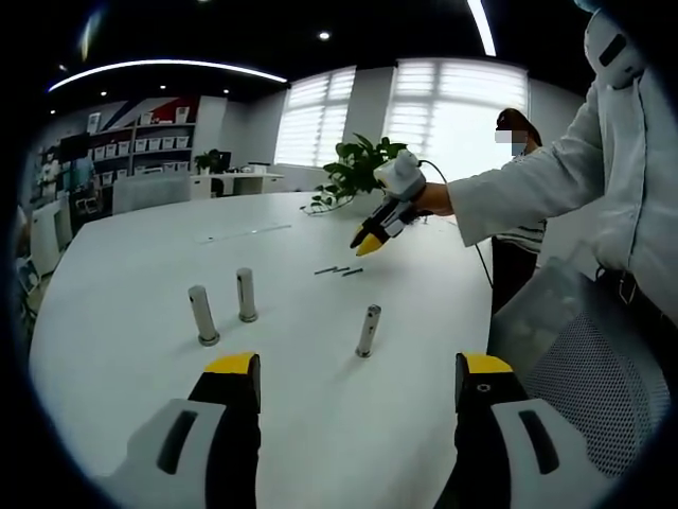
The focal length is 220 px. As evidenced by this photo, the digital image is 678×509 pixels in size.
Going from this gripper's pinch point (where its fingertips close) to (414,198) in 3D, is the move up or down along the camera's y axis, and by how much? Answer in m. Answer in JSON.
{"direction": "up", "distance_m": 0.164}

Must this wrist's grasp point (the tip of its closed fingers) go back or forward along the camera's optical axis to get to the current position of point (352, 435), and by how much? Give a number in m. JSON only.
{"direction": "forward", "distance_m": 0.028}

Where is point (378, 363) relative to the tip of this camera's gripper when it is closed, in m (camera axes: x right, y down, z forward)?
(0.024, 0.056, 0.113)

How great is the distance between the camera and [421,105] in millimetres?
2211

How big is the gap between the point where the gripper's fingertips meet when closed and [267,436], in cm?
10.9

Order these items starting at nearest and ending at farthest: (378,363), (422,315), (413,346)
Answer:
(378,363) < (413,346) < (422,315)

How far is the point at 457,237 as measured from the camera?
37.34 inches

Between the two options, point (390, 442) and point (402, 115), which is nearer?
point (390, 442)

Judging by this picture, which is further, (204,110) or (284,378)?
(204,110)

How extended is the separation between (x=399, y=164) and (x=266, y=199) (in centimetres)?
86.8

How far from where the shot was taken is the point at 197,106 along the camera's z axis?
3301mm

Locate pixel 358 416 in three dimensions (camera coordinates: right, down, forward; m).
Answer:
(0.004, 0.138, 0.162)

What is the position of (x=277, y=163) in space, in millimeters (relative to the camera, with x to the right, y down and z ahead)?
(-1531, -1904, 3999)

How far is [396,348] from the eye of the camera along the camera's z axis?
0.836ft

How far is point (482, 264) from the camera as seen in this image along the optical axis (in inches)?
24.72

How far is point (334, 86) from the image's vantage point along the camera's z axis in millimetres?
2908

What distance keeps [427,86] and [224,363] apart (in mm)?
3137

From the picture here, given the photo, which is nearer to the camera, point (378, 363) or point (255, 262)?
point (378, 363)

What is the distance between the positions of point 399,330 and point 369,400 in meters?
0.12

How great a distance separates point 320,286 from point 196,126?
18.430ft

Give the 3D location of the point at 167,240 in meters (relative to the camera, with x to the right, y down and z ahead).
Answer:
(-0.465, -0.048, 0.416)

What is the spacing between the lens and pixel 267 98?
384.0cm

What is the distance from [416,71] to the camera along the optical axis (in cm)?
207.7

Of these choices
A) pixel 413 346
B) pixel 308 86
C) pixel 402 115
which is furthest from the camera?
pixel 308 86

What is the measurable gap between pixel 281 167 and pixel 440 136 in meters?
2.95

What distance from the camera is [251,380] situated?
77mm

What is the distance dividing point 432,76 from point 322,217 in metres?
2.68
